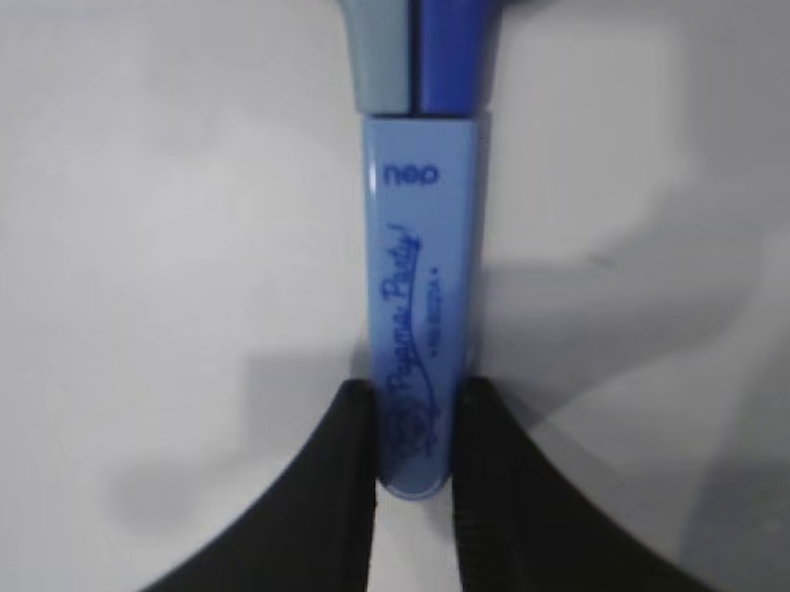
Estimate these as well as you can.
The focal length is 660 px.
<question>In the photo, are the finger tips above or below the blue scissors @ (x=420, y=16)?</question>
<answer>In the photo, the finger tips are below the blue scissors @ (x=420, y=16).</answer>
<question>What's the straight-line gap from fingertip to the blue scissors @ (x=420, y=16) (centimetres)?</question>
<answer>Distance from the claw tips to the blue scissors @ (x=420, y=16) is estimated at 6.6 centimetres.</answer>
